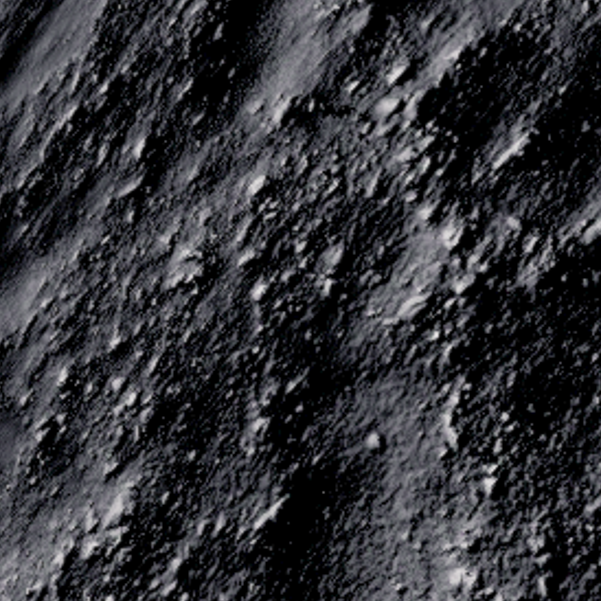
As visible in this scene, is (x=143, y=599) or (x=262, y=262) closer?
(x=143, y=599)

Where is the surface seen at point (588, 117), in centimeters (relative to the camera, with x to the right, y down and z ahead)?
(79, -50, 226)

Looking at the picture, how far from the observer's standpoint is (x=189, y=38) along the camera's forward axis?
4.01m

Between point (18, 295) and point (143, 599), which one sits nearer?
point (143, 599)

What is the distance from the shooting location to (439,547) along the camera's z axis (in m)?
1.80

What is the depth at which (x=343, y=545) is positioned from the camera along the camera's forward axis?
194 cm

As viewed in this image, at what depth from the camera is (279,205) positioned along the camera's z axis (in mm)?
2846

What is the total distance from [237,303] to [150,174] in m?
1.20

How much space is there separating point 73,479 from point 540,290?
1853 mm

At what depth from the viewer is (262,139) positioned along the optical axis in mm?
3138

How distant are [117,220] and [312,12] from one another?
4.27 ft

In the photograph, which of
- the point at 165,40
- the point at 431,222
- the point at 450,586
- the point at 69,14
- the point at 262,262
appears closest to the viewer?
the point at 450,586

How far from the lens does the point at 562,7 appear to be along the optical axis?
2.55 metres

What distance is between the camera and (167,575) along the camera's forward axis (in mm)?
2205

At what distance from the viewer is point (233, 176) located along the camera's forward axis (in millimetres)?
3123

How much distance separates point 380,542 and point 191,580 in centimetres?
66

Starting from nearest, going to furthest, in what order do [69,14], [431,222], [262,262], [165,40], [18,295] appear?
[431,222] < [262,262] < [18,295] < [165,40] < [69,14]

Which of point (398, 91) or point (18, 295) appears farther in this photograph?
point (18, 295)

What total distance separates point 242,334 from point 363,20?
1438mm

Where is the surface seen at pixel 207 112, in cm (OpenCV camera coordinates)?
(-47, -89, 352)

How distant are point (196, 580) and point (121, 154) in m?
2.48

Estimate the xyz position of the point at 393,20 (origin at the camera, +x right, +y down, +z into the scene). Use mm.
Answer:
(329, -1069, 3021)

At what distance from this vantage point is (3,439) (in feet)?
10.4
